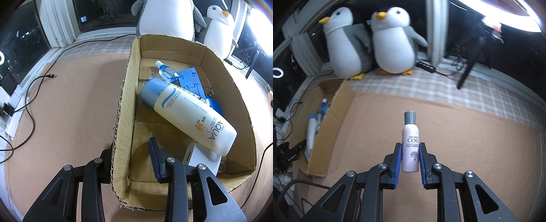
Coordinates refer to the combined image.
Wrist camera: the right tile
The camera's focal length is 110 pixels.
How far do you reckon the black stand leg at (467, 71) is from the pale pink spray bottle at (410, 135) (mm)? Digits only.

227

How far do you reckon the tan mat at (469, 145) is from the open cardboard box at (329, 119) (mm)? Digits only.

311

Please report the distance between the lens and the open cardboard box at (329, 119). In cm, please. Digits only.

19

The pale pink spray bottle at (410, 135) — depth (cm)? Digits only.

12

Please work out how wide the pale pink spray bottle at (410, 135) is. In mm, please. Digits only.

20

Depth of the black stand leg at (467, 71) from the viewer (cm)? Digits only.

22

